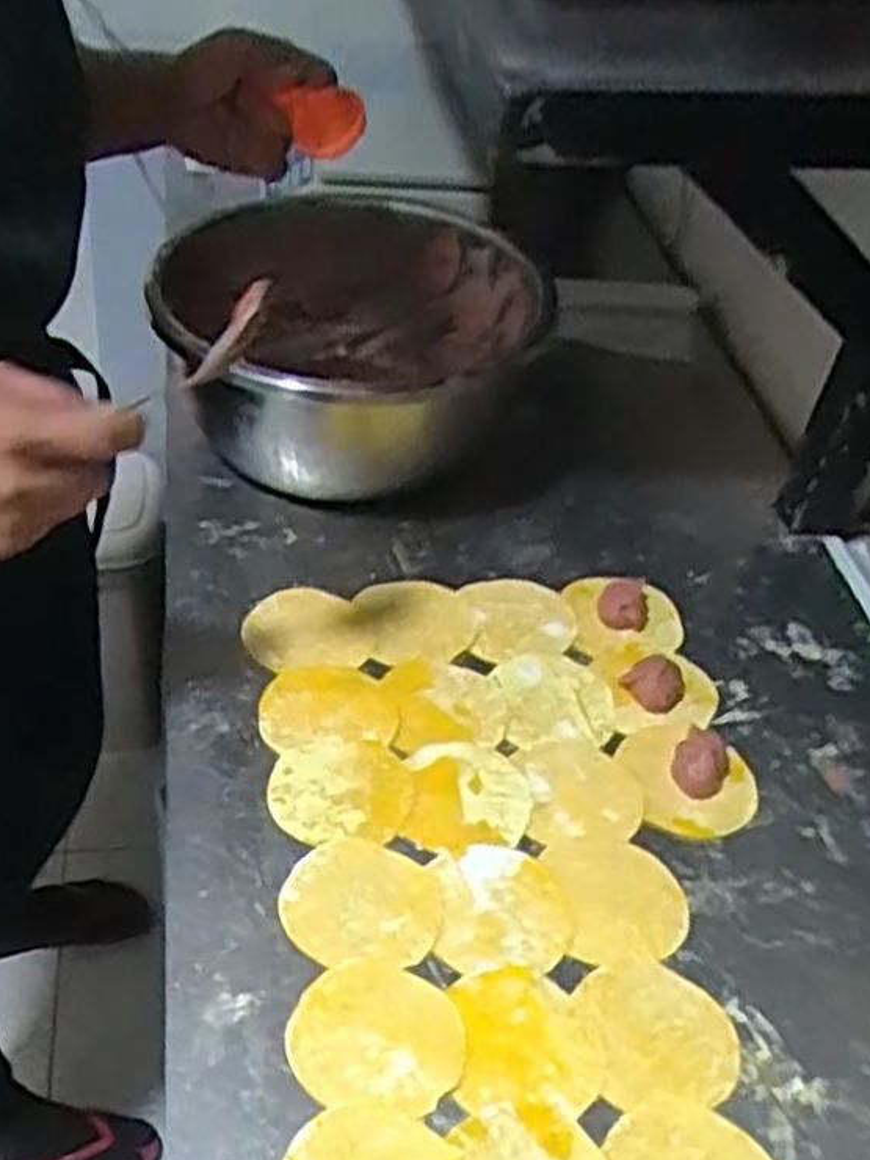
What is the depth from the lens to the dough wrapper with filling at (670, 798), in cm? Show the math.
Opposite edges: (622, 766), (750, 767)
Real size parallel to the image plane: about 7.6 cm
Size in the image = sqrt((750 - 622)^2 + (767 - 766)^2) = 128 px
Focal length: about 1110 px
Distance = focal length * real size / size in the image = 1110 * 7.6 / 128 = 65.9 cm
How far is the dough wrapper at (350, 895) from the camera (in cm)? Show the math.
Opposite edges: (276, 904), (442, 904)
Real size parallel to the image plane: about 9.0 cm
Size in the image = 442 - 276 = 166 px
Distance = focal length * real size / size in the image = 1110 * 9.0 / 166 = 60.2 cm
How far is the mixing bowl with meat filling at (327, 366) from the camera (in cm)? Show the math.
Opposite edges: (144, 302), (556, 302)
Real size parallel to the image plane: about 31.0 cm
Size in the image = 556 - 144 = 412 px
Distance = focal length * real size / size in the image = 1110 * 31.0 / 412 = 83.5 cm
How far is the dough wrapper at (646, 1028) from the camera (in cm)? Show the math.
Opposite edges: (590, 1037), (738, 1037)
Real size parallel to the image plane: about 7.4 cm
Size in the image = 738 - 590 = 148 px
Distance = focal length * real size / size in the image = 1110 * 7.4 / 148 = 55.5 cm
